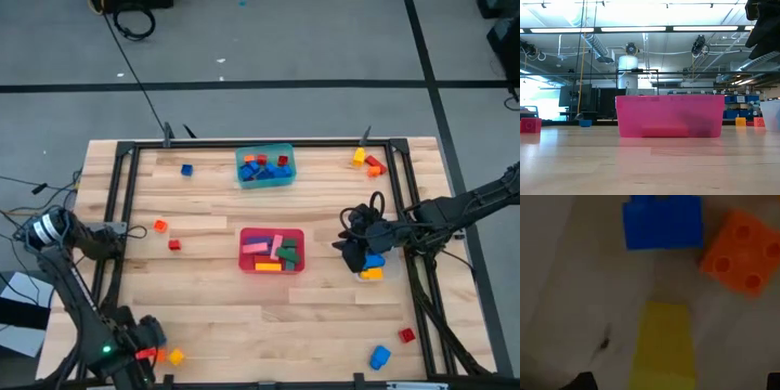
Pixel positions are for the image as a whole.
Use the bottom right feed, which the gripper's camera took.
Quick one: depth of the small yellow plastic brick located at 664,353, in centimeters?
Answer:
13.3
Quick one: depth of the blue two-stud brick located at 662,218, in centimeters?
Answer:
13.2
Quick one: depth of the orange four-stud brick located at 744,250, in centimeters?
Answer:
14.6
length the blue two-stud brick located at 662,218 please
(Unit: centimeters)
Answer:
3.1
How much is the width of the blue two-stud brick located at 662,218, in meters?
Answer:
0.020
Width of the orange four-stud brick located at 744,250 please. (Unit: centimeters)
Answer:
3.1
